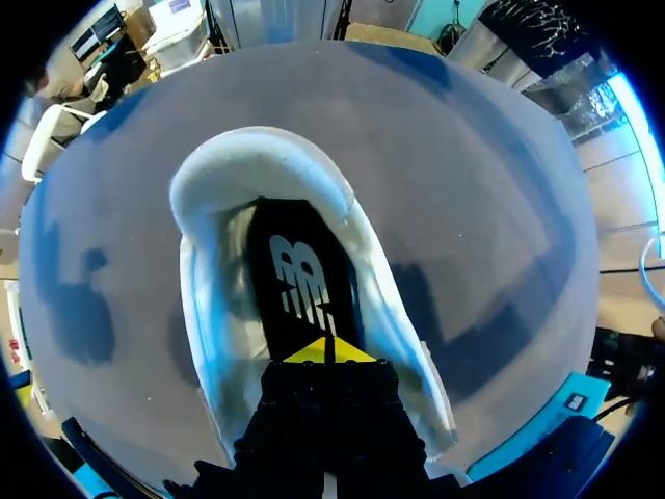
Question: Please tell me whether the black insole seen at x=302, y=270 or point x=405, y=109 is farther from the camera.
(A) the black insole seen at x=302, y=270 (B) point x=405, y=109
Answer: B

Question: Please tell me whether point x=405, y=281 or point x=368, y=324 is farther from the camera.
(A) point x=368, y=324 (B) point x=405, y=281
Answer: B

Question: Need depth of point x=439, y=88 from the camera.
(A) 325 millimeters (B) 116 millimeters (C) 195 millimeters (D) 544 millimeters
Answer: C

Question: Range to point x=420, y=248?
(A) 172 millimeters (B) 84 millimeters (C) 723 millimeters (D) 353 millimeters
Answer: A

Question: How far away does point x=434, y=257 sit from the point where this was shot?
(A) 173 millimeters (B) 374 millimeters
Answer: A

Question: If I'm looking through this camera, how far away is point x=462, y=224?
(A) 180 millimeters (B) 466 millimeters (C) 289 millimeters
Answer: A

